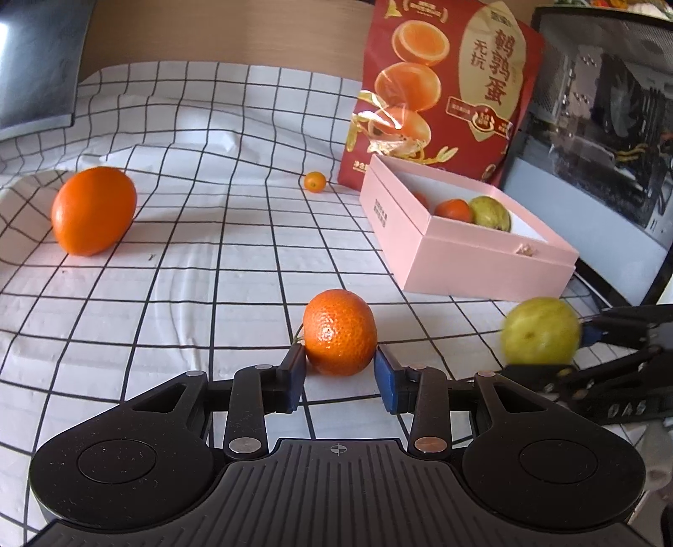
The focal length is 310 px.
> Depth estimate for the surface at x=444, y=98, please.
Looks like 36.1 centimetres.
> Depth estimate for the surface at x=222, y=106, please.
Looks like 38.5 centimetres.
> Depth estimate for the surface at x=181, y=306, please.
Looks like 18.8 centimetres.
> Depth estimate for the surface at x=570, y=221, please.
Looks like 35.1 centimetres.
